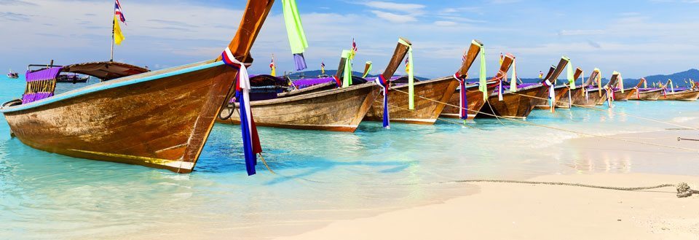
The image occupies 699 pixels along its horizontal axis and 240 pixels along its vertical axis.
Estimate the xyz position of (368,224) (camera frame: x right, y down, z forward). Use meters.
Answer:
(0.20, 1.07, 5.09)

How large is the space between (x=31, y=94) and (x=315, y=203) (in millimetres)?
8610

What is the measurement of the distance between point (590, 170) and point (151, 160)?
24.2 ft

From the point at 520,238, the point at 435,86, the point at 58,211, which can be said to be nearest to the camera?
the point at 520,238

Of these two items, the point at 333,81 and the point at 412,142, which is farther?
the point at 333,81

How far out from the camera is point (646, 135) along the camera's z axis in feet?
49.6

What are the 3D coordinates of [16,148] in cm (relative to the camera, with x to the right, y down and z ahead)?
(-765, 65, 1134)

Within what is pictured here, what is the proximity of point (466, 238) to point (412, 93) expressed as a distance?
833cm

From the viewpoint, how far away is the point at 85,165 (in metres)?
8.39

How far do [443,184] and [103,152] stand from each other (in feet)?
18.4

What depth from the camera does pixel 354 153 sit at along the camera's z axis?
1062cm

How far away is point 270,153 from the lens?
34.3 ft

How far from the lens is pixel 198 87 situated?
6930mm

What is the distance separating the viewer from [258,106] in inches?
574

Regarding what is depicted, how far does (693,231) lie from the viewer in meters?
4.49

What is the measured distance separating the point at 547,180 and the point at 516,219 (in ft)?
8.80

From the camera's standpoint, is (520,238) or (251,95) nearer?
(520,238)

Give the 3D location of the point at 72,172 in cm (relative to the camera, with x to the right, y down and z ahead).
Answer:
(-450, 85, 802)

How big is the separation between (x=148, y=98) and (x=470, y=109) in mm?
14265

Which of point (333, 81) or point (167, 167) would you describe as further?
point (333, 81)

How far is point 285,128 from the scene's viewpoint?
14.7 meters

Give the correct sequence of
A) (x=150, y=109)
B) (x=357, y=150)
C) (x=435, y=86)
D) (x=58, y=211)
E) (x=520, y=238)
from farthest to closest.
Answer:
(x=435, y=86) > (x=357, y=150) > (x=150, y=109) > (x=58, y=211) > (x=520, y=238)

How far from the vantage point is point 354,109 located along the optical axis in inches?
555
